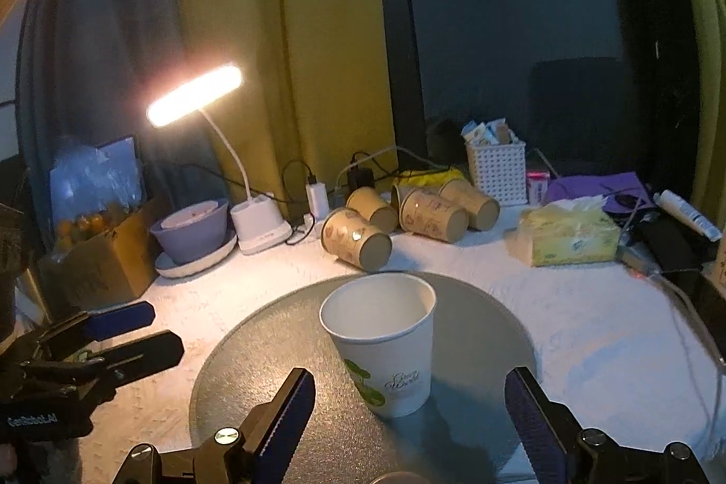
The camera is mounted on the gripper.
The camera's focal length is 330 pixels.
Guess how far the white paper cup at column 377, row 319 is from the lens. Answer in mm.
The camera is 228 mm from the white paper cup at column 377, row 319.

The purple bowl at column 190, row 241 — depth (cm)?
Maybe 45.6 cm.

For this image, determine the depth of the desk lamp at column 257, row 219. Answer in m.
Somewhere near 0.540 m.

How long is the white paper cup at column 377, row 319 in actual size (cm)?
My estimate is 9.6 cm.

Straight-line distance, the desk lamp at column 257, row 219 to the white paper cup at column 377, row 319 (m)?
The distance is about 0.427 m.

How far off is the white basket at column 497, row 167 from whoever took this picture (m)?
0.529 m.

